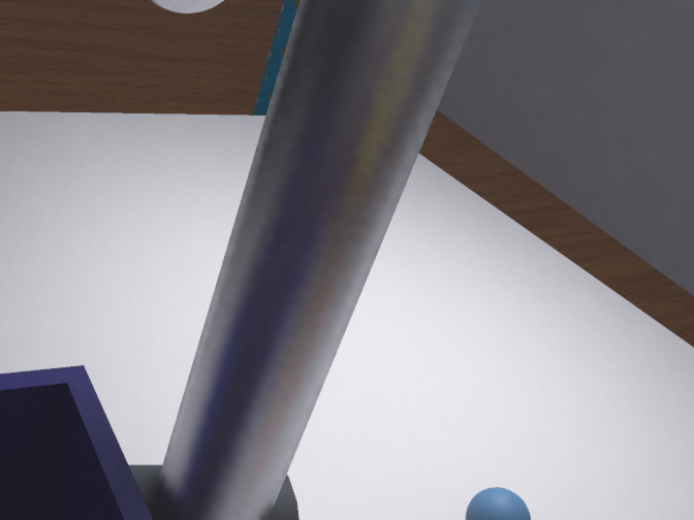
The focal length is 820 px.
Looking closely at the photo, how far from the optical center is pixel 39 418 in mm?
352

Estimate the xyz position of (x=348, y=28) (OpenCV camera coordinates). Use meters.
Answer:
(0.000, -0.079, 0.280)

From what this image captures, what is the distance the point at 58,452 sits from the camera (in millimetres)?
362

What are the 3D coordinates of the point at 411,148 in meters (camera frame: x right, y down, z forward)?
(0.024, -0.042, 0.312)

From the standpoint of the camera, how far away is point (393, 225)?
1130 mm

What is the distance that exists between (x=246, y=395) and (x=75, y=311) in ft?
1.448

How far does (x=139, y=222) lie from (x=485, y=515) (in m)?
0.508

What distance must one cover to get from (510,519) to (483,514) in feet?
0.066

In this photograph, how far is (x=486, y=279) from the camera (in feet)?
3.533

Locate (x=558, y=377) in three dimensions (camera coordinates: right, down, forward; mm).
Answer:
(234, 130, 921)

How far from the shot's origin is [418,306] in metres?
0.958

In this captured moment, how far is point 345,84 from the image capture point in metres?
0.288

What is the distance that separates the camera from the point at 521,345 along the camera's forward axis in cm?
95.6

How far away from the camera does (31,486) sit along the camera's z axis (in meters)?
0.372

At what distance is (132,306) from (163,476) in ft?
1.275

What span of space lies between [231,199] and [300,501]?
49.9 cm

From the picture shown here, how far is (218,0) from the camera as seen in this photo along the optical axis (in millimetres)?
661

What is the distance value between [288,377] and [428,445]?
0.419m
